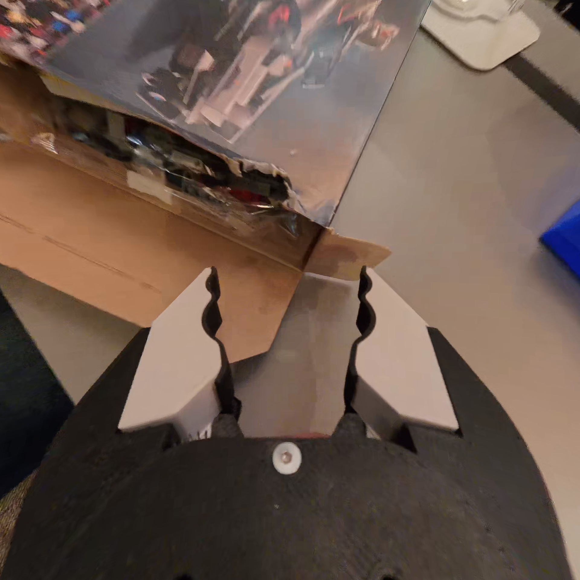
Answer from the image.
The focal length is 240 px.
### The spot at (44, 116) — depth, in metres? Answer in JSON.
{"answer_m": 0.194}

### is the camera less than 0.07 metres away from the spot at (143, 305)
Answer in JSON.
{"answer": false}

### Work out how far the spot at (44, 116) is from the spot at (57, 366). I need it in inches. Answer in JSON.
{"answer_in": 7.7}

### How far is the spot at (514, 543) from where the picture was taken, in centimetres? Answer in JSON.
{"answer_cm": 4.2}

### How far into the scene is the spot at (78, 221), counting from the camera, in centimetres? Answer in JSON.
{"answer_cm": 18.4}

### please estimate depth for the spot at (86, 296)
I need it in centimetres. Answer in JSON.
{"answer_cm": 16.1}

